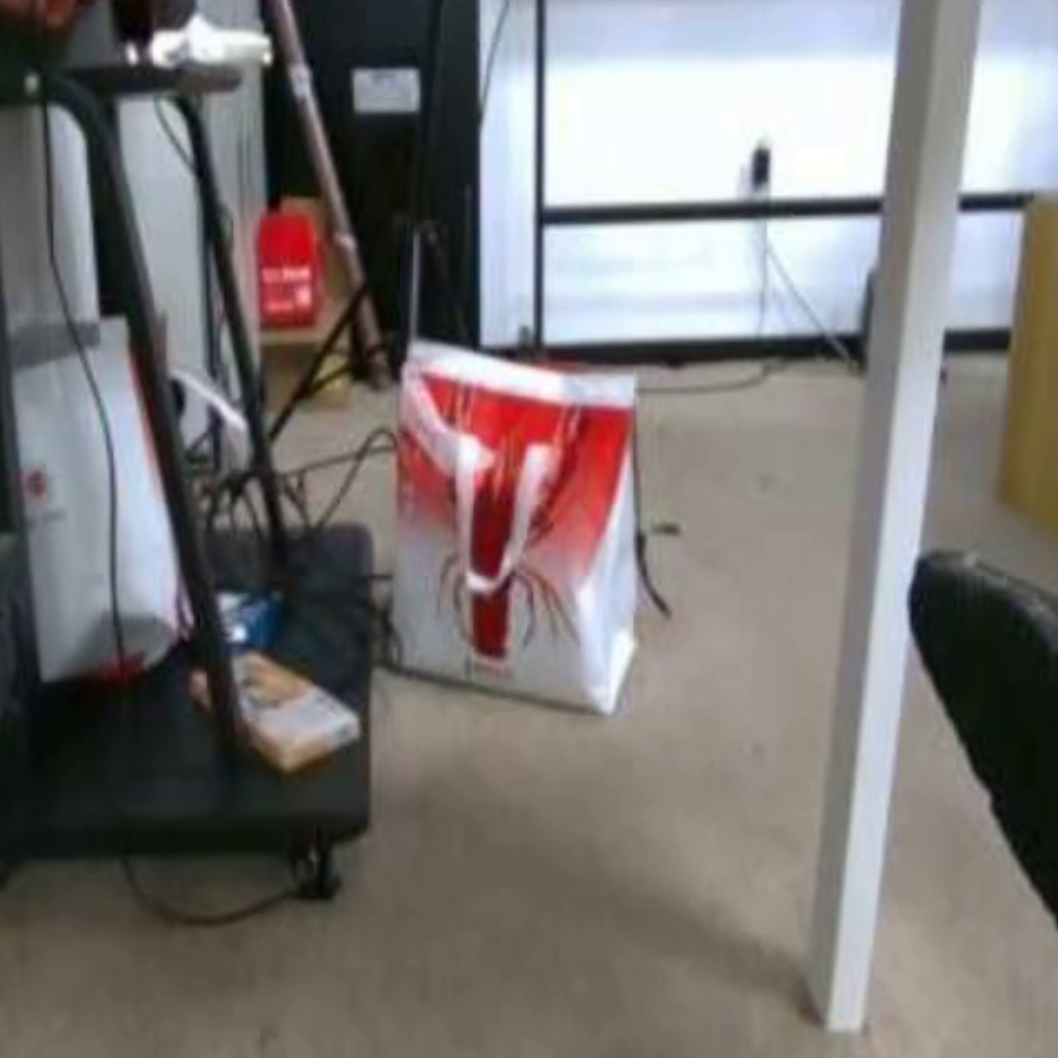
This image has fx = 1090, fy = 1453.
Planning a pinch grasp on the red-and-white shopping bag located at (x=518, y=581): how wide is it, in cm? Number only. 28.5
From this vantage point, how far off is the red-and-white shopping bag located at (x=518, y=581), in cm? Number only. 128.7
